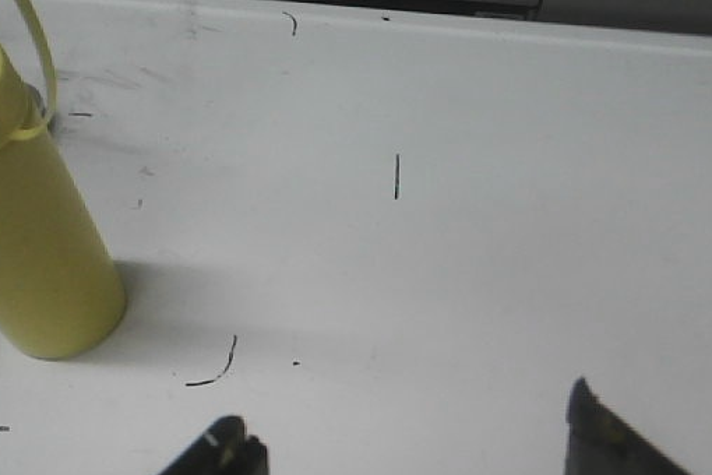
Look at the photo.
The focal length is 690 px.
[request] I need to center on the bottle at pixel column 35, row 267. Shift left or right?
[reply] left
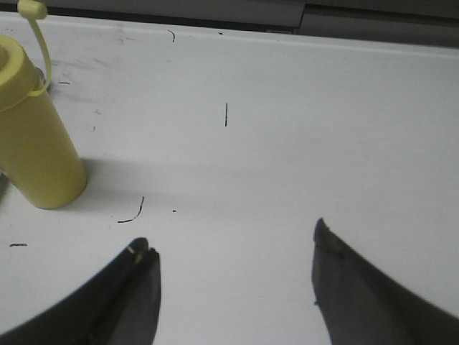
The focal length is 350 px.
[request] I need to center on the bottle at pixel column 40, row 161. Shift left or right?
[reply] left
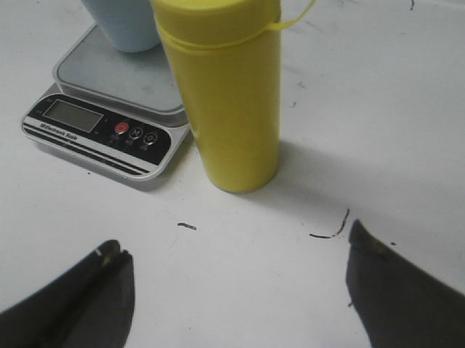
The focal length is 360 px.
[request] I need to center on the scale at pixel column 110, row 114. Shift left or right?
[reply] left
